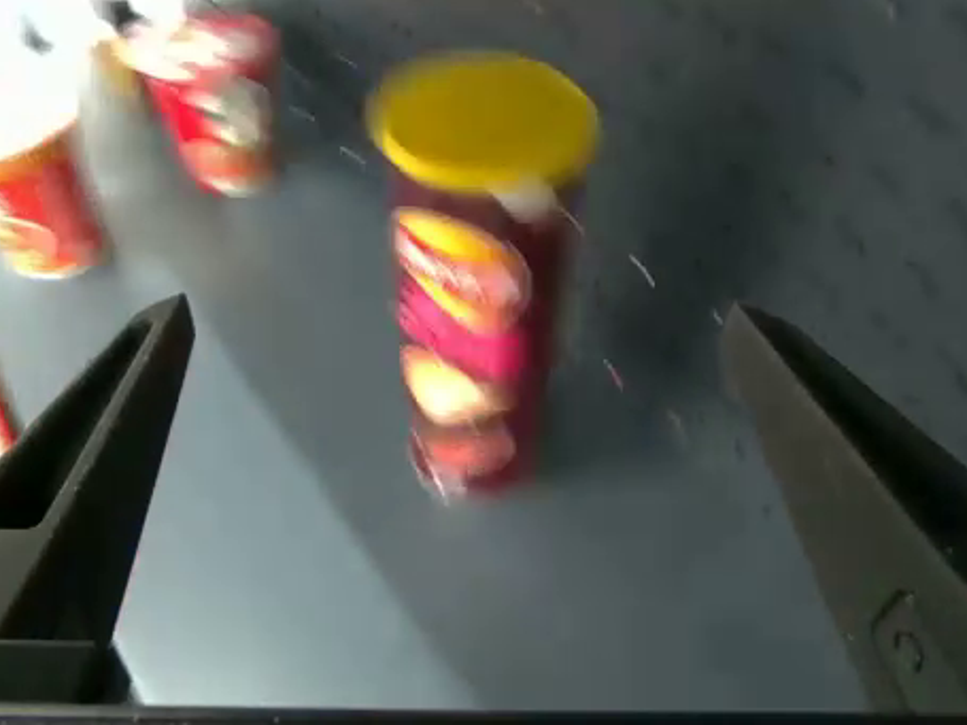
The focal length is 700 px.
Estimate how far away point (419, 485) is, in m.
0.378
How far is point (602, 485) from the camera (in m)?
0.375
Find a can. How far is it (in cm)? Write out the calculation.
Pixel: (207, 62)
Endpoints: (200, 15), (200, 183)
Size in the image = 183 − 15 = 168 px
True size ≈ 12.3 cm
Distance from the camera = focal length × true size ÷ size in the image = 700 × 12.3 ÷ 168 = 51.2 cm
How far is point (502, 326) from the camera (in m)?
0.263
